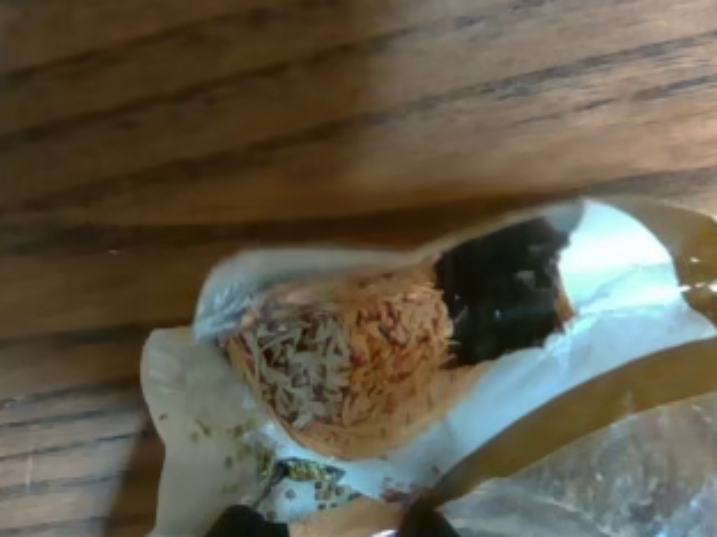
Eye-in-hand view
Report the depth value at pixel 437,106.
~8 centimeters
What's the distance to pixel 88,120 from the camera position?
~8 centimeters
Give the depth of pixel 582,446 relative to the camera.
~9 centimeters
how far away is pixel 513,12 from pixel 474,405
~4 centimeters
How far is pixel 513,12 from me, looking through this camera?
~8 centimeters
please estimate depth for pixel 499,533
~9 centimeters
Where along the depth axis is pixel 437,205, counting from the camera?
~9 centimeters
